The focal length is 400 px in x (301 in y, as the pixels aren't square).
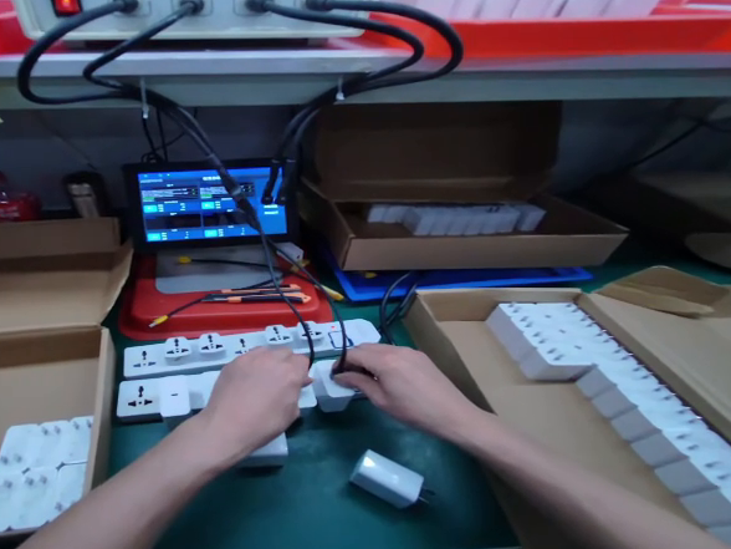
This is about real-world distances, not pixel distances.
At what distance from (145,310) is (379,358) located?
364 mm

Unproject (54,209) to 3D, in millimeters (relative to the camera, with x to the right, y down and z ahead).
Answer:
(-587, -158, 615)

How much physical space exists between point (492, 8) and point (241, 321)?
57.4cm

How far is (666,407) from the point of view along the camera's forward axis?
0.631m

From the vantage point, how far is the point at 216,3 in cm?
29.7

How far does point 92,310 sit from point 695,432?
73.9 centimetres

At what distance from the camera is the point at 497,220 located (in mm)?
891

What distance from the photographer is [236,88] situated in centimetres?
34.5

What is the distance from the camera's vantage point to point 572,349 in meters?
0.669

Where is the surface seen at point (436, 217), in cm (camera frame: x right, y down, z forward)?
(12.6, -14.8, 84.3)

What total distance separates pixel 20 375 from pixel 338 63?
1.897ft

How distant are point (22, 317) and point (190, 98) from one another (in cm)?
44.4

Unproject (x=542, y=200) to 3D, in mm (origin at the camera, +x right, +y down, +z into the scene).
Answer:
(325, -198, 919)

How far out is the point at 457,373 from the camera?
0.567m

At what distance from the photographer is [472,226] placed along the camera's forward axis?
879 millimetres

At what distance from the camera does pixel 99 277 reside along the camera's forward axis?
1.802 ft

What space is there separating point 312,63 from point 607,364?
61.2 cm

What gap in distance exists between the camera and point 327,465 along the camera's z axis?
504 mm
